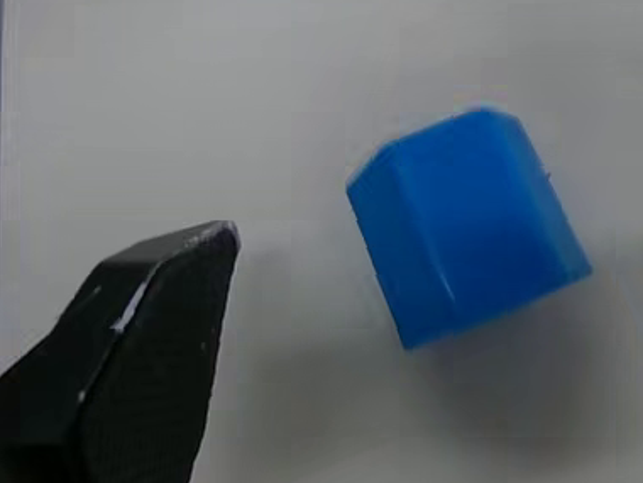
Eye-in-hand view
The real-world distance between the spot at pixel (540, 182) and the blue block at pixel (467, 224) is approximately 1.7cm.
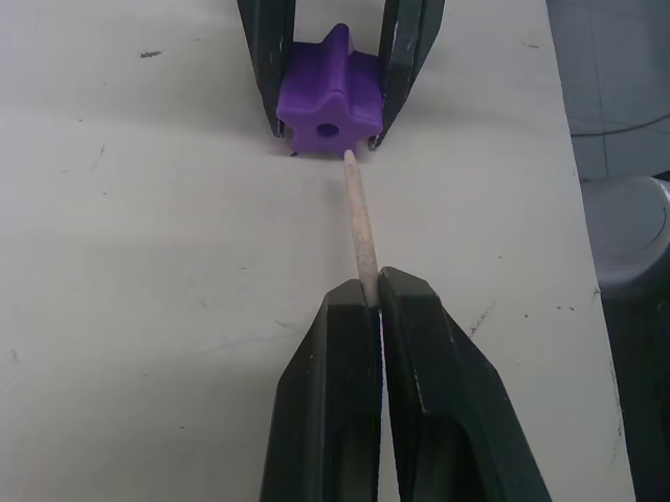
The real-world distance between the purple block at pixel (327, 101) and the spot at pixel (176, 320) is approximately 7.4cm.
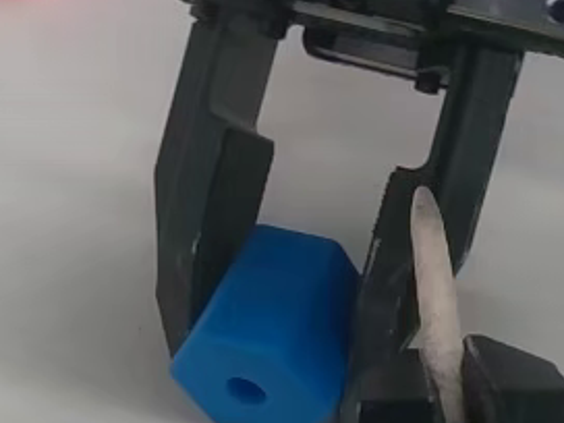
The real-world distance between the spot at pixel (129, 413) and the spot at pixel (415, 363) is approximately 11.0cm.
